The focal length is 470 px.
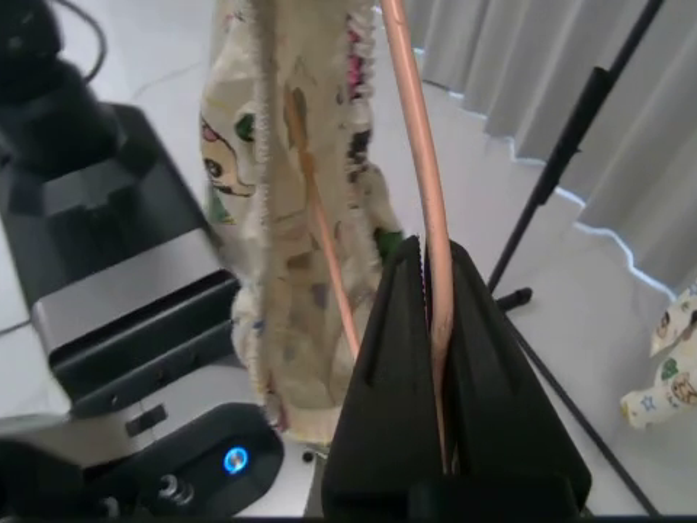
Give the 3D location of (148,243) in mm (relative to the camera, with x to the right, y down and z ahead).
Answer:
(-168, -15, 409)

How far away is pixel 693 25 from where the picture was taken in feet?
3.565

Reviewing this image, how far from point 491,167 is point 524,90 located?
0.937 ft

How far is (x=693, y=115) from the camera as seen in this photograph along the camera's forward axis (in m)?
1.151

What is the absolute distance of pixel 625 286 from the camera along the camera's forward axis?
1.369 meters

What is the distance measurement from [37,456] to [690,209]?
1.505m

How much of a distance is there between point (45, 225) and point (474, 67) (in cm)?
166.9

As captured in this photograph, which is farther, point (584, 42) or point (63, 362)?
point (584, 42)

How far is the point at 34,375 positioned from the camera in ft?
3.409

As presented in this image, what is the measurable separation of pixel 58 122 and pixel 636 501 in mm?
1252

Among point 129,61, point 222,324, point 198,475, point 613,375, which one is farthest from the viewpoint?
point 129,61

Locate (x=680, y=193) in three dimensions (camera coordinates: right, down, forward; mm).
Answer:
(936, -191, 1244)

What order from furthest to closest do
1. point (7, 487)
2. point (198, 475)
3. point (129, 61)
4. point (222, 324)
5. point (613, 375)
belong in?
point (129, 61)
point (613, 375)
point (222, 324)
point (198, 475)
point (7, 487)

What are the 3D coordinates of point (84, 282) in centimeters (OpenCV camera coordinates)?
(-20.7, 1.7, 38.3)

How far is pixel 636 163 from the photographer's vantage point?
1324 mm

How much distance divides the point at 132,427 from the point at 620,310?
4.495ft

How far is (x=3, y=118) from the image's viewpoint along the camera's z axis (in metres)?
0.393

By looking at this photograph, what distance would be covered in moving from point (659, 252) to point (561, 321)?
0.399 meters

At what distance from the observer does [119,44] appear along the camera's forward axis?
6.206 feet

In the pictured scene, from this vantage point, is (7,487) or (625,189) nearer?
(7,487)

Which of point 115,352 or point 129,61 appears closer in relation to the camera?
point 115,352

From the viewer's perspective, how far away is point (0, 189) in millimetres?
432

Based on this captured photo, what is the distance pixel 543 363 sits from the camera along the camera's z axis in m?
1.194
